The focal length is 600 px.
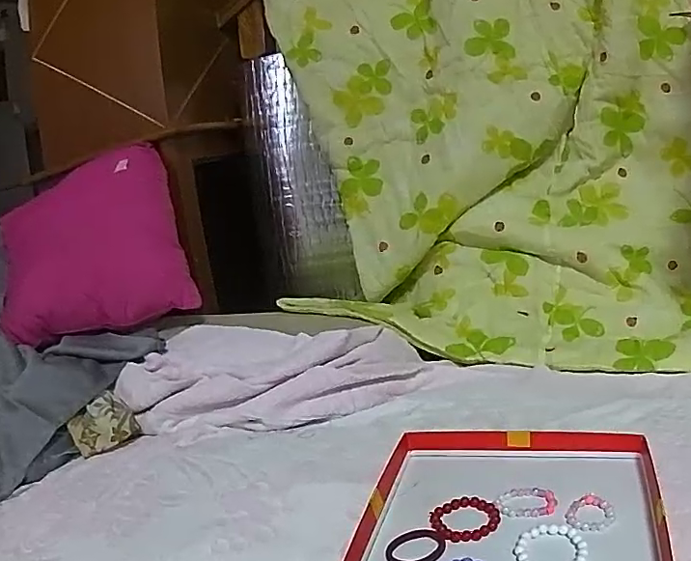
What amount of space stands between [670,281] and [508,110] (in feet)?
1.377

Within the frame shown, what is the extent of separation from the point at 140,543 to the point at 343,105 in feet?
2.953

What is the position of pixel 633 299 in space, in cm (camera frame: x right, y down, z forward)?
(47.9, 1.4, 91.9)

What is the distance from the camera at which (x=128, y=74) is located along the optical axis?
3.705ft

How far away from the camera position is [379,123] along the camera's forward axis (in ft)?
3.792

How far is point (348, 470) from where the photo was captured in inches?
24.81

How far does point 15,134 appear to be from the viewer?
4.191 meters

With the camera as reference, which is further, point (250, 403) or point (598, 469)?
point (250, 403)

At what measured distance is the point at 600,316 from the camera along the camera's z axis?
0.918 metres

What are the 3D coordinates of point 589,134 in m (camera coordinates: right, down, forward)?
(0.432, -0.292, 1.020)

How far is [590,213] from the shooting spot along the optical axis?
3.316 ft

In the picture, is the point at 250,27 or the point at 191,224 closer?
the point at 191,224

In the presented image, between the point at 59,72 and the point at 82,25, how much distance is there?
11.8cm

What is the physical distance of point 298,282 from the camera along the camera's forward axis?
1.356m

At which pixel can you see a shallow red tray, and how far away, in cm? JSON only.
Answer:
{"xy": [660, 530], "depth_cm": 41.4}

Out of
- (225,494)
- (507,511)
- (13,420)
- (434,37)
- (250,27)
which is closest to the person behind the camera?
(507,511)

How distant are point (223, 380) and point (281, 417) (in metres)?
0.112

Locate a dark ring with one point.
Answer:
(411,546)

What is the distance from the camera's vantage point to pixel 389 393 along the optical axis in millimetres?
823
